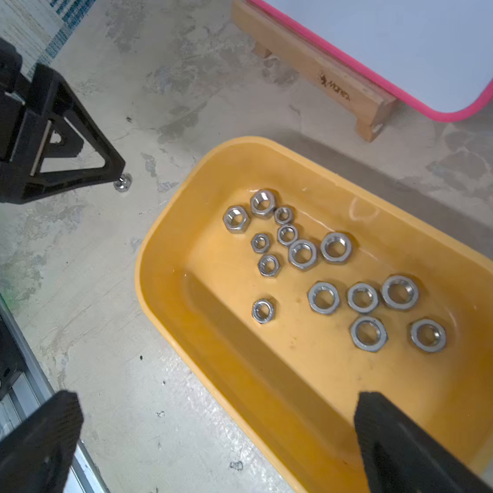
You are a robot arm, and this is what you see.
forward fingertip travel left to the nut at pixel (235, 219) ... 218 millimeters
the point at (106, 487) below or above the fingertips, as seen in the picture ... Below
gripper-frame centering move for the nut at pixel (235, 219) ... Right by 16 millimeters; down by 26 millimeters
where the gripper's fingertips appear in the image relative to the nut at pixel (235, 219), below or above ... Below
